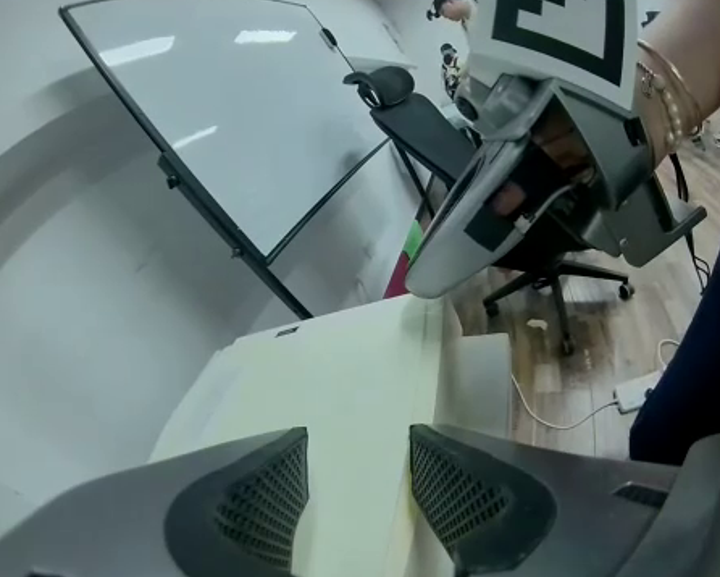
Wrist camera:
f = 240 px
Depth estimate for the surface at <504, 109>, please. (Unit: cm) No need to be exact.
8 centimeters
For this image, determine the depth of the surface at <267, 346>. (Unit: cm) No need to be exact.
22 centimeters
Is the gap between the camera and the surface at <328, 230> smaller than 150 centimeters? (yes/no)
yes
